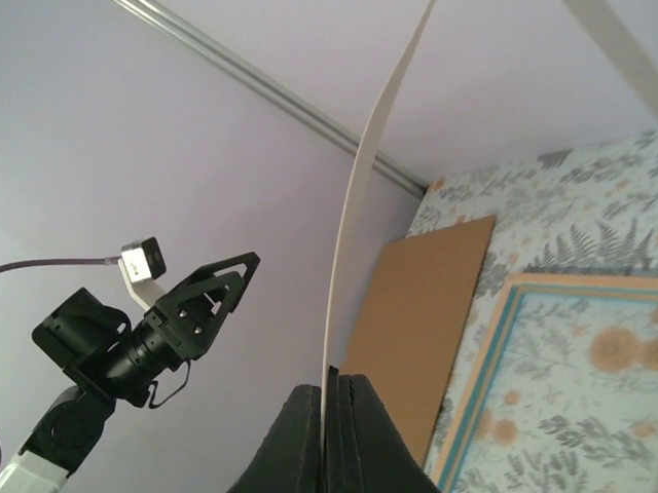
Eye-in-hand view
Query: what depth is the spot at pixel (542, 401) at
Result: 46.5 cm
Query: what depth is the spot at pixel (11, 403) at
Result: 68.6 cm
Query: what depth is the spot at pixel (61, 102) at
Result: 71.2 cm
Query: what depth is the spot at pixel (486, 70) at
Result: 54.5 cm
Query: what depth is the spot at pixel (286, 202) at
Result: 85.3 cm
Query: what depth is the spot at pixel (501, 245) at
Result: 63.7 cm
